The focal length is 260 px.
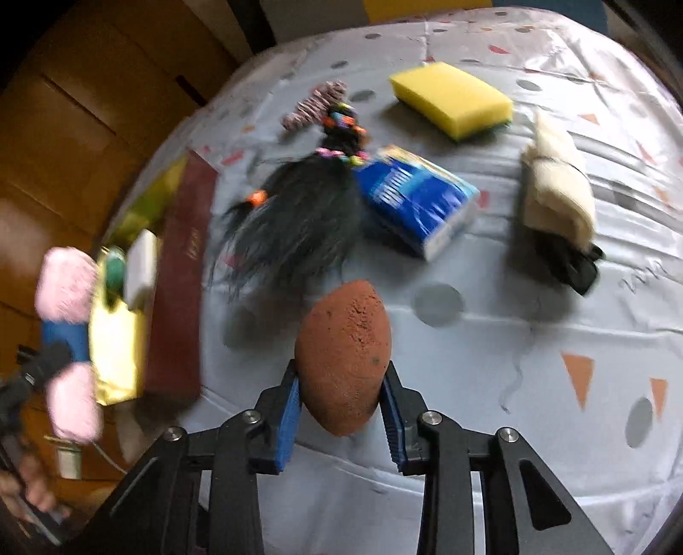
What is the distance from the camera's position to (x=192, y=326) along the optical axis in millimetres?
184

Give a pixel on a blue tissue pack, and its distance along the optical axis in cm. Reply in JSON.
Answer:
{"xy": [416, 199], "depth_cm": 13.5}

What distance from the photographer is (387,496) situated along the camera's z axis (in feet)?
0.358

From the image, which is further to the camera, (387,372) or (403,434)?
(387,372)

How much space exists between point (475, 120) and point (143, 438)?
1.435 feet

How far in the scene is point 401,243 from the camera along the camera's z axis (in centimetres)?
15.7

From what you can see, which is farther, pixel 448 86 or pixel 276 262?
pixel 448 86

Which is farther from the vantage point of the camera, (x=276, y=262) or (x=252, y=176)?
(x=252, y=176)

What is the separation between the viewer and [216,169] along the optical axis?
0.286 m

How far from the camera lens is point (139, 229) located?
0.323 m

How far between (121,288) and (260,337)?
1.089ft

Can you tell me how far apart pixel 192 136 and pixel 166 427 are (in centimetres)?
54.9

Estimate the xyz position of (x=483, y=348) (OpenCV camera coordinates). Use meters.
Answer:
(0.075, 0.026, 0.121)

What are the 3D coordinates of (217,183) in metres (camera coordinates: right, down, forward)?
(-0.147, -0.138, 0.271)

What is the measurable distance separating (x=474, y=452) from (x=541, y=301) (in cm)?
9.9

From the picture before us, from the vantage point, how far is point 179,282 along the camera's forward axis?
7.10 inches

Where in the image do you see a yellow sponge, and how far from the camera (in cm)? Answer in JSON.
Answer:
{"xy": [453, 98], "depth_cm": 15.0}

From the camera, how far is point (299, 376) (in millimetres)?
101

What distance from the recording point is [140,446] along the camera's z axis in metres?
0.198

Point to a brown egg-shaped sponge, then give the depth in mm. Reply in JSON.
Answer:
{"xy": [344, 357], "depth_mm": 97}

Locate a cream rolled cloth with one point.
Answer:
(555, 188)
